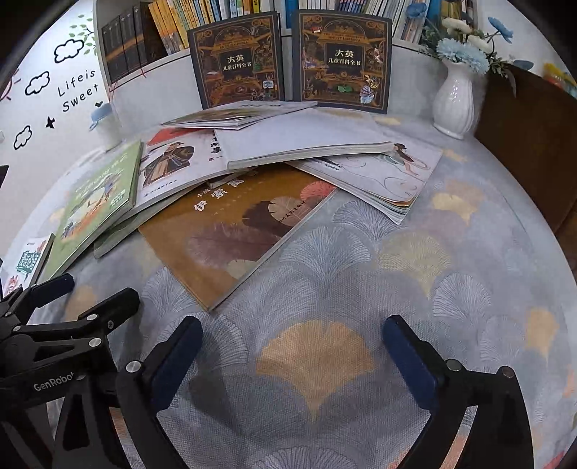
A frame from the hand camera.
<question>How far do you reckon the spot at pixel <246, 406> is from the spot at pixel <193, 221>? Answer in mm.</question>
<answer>135 millimeters.</answer>
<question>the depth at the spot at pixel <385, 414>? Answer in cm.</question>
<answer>7.9 centimeters.</answer>
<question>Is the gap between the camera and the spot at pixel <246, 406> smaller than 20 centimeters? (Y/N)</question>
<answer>Y.</answer>
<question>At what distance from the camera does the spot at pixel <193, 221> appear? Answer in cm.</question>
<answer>16.2 centimeters.</answer>
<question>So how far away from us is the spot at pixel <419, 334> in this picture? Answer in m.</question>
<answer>0.101 meters.</answer>
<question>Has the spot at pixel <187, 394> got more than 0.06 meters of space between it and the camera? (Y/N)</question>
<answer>Y.</answer>
